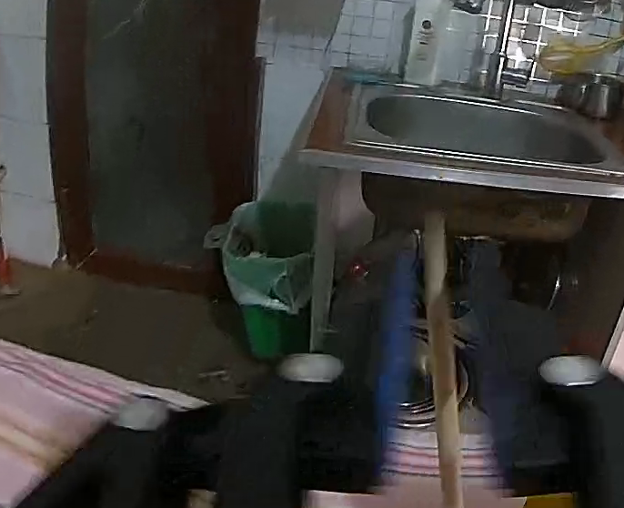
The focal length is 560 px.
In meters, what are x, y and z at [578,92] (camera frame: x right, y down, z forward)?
(0.637, -0.376, 1.199)

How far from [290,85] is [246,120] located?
15.8 centimetres

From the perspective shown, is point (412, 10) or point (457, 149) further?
point (412, 10)

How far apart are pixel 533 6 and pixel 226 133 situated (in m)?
0.846

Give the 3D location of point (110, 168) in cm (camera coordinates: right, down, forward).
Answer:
(-60.3, -22.0, 158.4)

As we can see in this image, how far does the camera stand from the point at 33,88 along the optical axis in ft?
4.812

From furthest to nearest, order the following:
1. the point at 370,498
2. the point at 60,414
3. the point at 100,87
the point at 100,87 > the point at 60,414 > the point at 370,498

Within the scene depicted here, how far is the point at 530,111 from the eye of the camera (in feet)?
3.743

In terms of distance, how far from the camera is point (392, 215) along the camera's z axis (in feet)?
3.274

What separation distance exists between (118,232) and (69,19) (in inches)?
25.47

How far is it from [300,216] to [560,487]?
1326 mm

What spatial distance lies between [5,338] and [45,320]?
14.0cm

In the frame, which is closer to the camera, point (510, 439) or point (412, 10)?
point (510, 439)

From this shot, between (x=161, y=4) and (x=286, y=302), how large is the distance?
816 mm

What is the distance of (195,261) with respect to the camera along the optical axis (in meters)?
1.691

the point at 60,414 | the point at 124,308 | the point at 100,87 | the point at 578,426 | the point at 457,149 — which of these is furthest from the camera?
the point at 124,308

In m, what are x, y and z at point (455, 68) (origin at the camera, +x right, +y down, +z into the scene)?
(0.335, -0.436, 1.247)

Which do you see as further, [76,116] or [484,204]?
[76,116]

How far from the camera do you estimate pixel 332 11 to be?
1.255m

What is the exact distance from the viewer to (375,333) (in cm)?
9.8

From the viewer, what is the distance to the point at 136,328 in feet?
5.109

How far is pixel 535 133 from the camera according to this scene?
1.025 meters

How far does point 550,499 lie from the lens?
153mm
